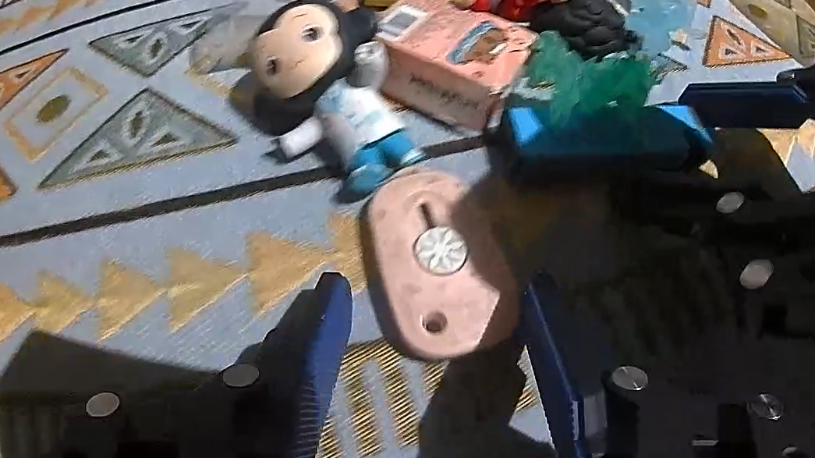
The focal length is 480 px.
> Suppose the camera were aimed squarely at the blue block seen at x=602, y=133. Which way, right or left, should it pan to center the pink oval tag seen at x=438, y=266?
left
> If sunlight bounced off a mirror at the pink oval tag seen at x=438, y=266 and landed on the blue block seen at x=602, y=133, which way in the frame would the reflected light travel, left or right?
right
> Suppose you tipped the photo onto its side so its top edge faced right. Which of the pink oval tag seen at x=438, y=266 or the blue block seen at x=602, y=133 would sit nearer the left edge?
the pink oval tag
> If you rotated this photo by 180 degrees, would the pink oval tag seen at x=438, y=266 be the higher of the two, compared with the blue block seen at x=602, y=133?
yes
